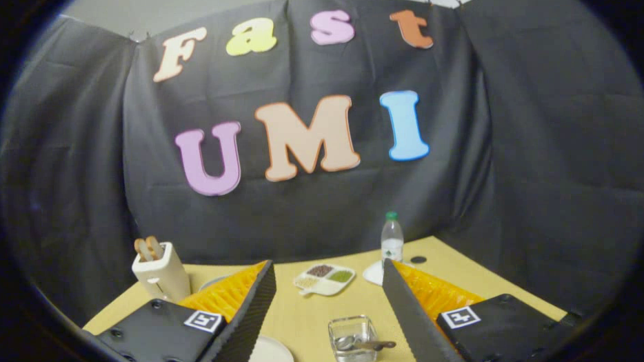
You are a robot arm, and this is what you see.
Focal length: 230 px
estimated depth of the pale wooden table at pixel column 300, row 331:
41.0 centimetres
the white divided dish at pixel column 325, row 278 z-depth:
63.5 centimetres
deeper of the surface at column 420, row 149 and the white toaster at pixel column 161, row 275:
the surface at column 420, row 149
the surface at column 485, row 208 camera depth:
76.1 centimetres
distance camera to the surface at column 180, row 61:
80.8 centimetres
the surface at column 139, row 176 z distance from camera:
82.0 centimetres
